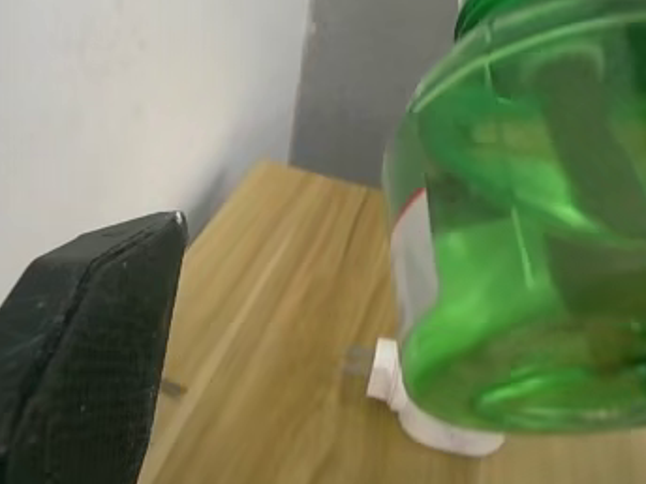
The point at column 293, row 374 is how far from the camera (m)? Leave out the unit.
Answer: 0.398
What is the depth separation between the point at column 106, row 471 and the point at column 316, row 77, the farther of the two (m)? Leave out the unit.
Answer: 0.654
How far into the scene is the point at column 295, row 272, counting from the camera (m)? Leave out the unit.
Answer: 0.468
What's the distance from my viewpoint to the point at column 269, row 355 (m)? Leave out the unit.
Answer: 0.406
